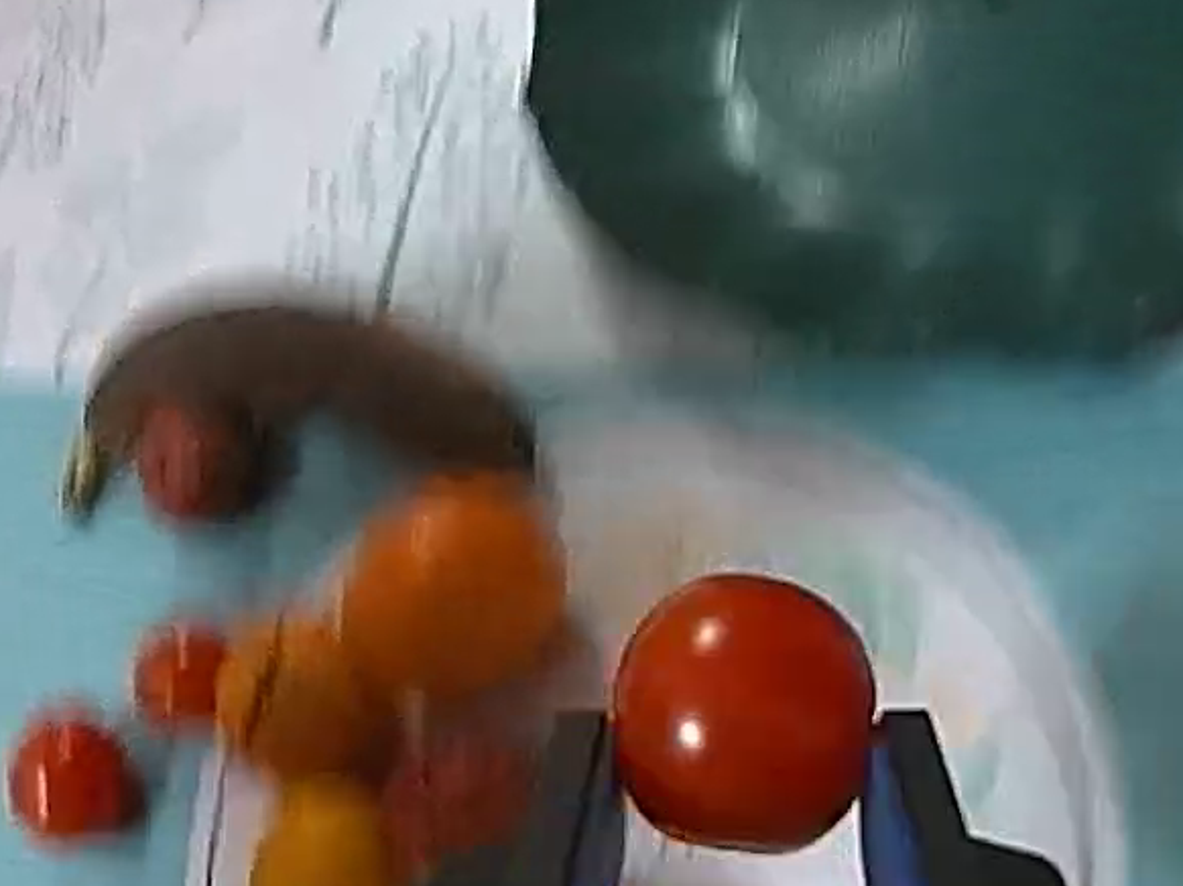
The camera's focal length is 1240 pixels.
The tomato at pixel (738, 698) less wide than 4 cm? Yep.
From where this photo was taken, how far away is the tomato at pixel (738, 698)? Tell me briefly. It's 11 cm away.
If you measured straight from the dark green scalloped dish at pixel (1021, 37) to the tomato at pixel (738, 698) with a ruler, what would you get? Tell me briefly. Estimated: 23 cm.
